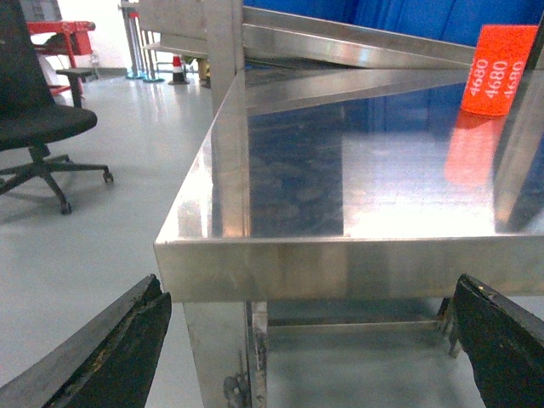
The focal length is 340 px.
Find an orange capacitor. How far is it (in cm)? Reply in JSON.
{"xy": [503, 48], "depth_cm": 33.0}
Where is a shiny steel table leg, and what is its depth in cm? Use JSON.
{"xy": [216, 325], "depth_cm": 21.2}
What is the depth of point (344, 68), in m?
0.68
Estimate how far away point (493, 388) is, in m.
0.08
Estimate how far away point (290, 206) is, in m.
0.20
